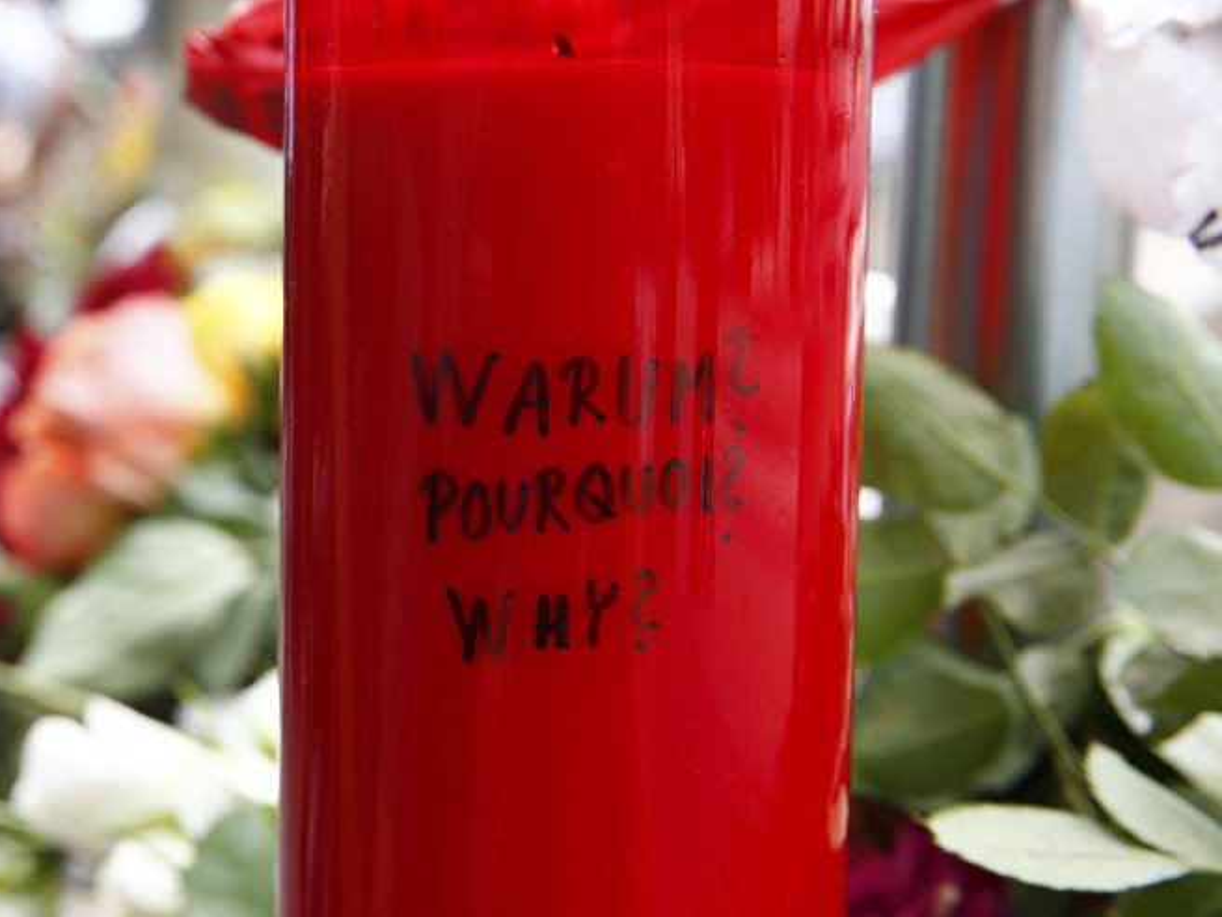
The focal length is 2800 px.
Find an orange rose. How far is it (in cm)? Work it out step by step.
Location: (101, 431)
Opposite edges: (25, 560), (177, 302)
Apparent span = √((177 − 25)² + (560 − 302)²) = 299 px
Real span ≈ 8.3 cm
Depth = focal length × real span ÷ apparent span = 2800 × 8.3 ÷ 299 = 77.7 cm
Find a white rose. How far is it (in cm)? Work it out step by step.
Location: (116, 778)
Opposite edges: (19, 778), (235, 780)
Apparent span = √((235 − 19)² + (780 − 778)²) = 216 px
Real span ≈ 5.3 cm
Depth = focal length × real span ÷ apparent span = 2800 × 5.3 ÷ 216 = 68.7 cm
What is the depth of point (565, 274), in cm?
59.5
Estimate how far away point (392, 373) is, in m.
0.599
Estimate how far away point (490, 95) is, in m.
0.594
